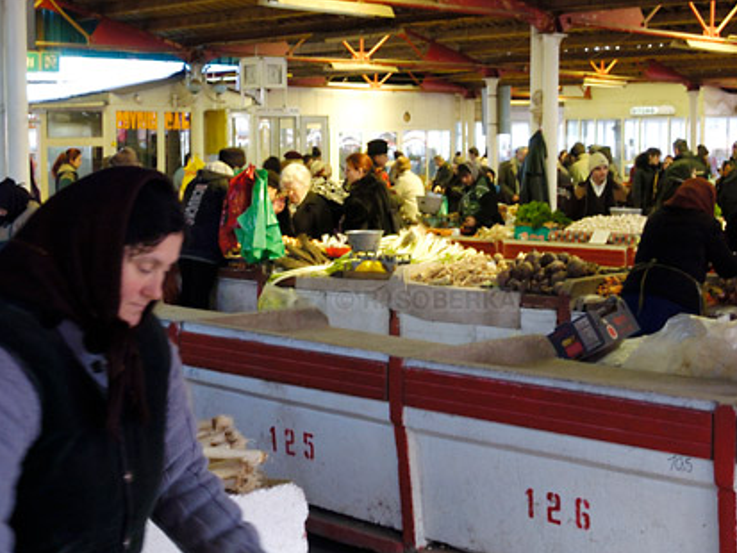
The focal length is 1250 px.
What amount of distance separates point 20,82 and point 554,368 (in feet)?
30.1

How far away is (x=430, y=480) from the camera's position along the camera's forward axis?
5454mm

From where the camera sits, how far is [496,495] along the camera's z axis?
5188mm

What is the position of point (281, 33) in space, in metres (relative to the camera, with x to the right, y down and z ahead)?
(-1.54, -4.32, 22.41)

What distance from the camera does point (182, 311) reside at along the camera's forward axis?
22.9 ft

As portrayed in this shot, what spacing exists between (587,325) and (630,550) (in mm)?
1223

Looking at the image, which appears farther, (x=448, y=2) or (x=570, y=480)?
(x=448, y=2)

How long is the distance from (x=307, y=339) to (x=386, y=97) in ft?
90.1

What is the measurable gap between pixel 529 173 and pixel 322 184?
2.79 meters

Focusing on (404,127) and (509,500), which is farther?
(404,127)

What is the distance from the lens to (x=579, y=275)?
886 cm

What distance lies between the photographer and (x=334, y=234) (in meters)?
12.0

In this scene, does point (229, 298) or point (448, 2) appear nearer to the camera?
point (229, 298)

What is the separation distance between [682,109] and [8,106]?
23030mm

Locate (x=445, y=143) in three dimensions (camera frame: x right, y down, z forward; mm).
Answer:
(2230, -3829, 36170)

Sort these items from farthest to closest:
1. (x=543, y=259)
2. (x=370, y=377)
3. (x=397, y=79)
(x=397, y=79), (x=543, y=259), (x=370, y=377)

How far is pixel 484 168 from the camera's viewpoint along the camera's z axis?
1713 cm

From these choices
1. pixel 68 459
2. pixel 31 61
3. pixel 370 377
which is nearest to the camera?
pixel 68 459

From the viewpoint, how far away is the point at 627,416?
15.2ft

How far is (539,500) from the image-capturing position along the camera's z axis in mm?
5028

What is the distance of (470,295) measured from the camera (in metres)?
8.90

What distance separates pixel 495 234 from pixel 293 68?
16917mm

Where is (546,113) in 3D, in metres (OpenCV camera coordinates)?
(2.36, -2.16, 16.52)
